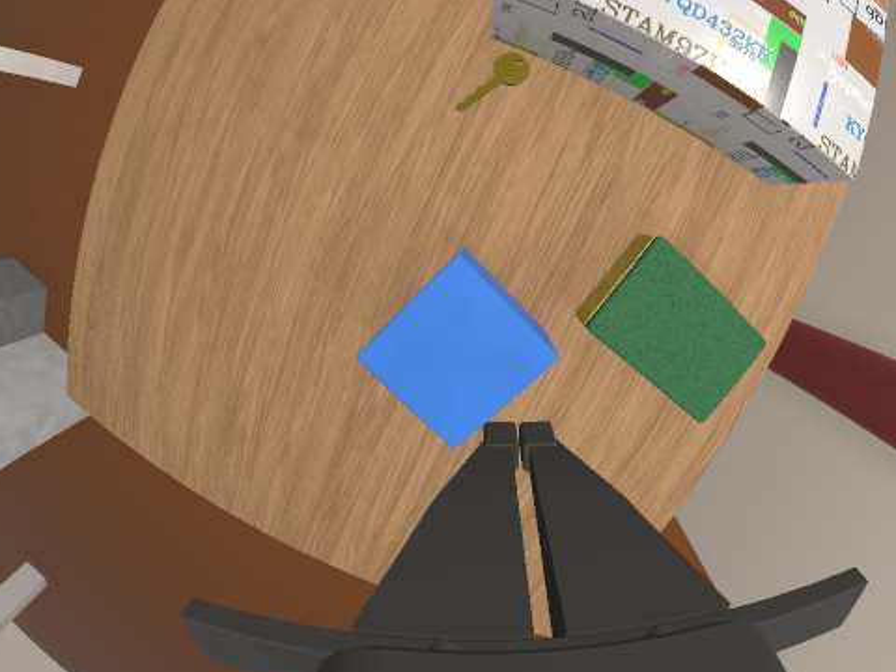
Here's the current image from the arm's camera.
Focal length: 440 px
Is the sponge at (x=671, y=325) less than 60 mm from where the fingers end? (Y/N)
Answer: N
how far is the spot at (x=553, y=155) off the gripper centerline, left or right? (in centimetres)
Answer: Roughly 3.0 cm to the right.
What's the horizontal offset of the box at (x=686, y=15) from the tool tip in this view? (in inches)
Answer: It's 3.1 in to the right.
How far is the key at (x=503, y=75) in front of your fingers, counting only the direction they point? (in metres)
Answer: Still 0.130 m.
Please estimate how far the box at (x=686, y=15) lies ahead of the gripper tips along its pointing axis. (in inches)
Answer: 1.8 in from the fingertips.
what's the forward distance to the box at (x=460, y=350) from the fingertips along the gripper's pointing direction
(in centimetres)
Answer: 7.8 cm more.
